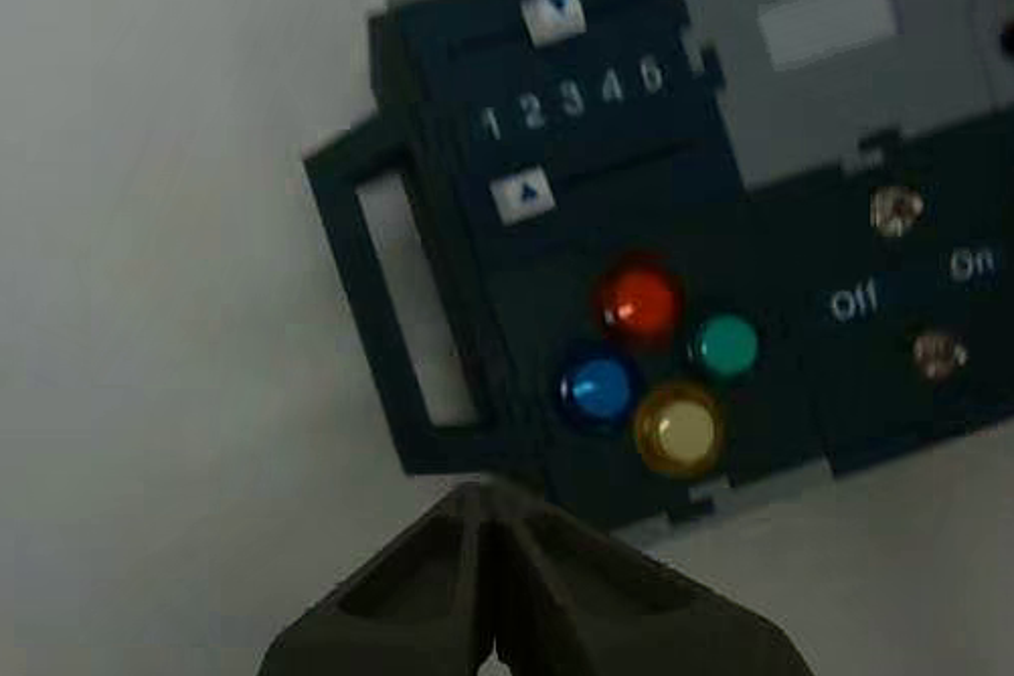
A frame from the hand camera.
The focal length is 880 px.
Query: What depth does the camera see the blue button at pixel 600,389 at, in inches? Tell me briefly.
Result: The estimated depth of the blue button at pixel 600,389 from the camera is 12.0in.
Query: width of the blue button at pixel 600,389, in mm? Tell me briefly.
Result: The real-world width of the blue button at pixel 600,389 is close to 25mm.
